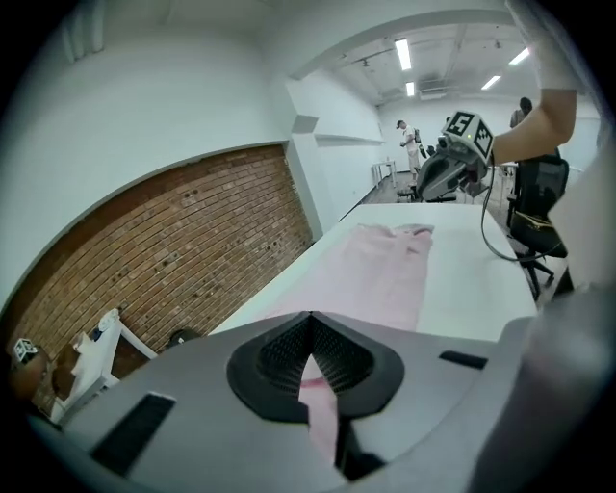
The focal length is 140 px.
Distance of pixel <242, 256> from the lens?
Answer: Around 126.5cm.
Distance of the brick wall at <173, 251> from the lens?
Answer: Around 83.4cm.
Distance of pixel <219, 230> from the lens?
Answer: Around 110.1cm.
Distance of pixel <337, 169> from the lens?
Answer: Around 241.4cm.
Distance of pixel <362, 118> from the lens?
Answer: Around 306.3cm.
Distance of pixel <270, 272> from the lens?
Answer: Around 151.4cm.
